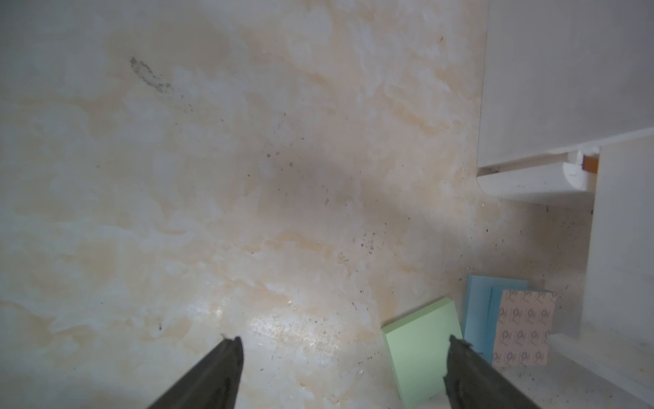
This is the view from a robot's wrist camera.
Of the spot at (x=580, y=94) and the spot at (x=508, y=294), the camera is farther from the spot at (x=508, y=294).
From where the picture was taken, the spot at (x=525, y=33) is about 19.2 centimetres away.
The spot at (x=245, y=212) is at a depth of 18.2 centimetres.
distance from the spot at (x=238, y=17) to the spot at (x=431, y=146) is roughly 19.1 centimetres
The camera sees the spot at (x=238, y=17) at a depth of 17.6 centimetres.
